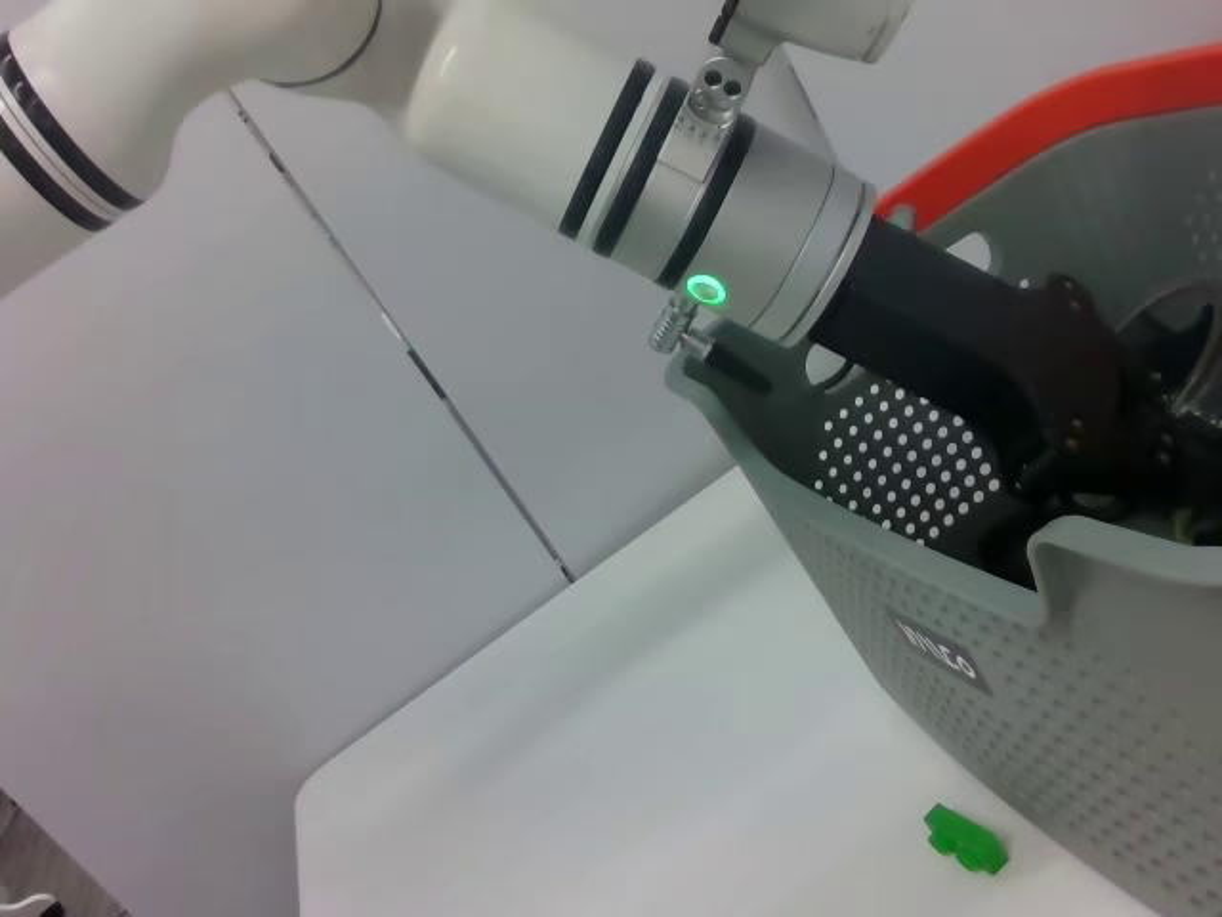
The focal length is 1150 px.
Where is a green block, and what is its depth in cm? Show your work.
Pixel: (965, 837)
Edge pixels: (924, 817), (1005, 864)
Size in the image = √((1005 - 924)² + (864 - 817)²) = 94 px
Actual size ≈ 3.5 cm
Depth = focal length · actual size / size in the image = 1150 · 3.5 / 94 = 42.8 cm
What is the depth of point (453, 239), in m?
0.775
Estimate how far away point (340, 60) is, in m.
0.332
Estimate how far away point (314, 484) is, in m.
0.777
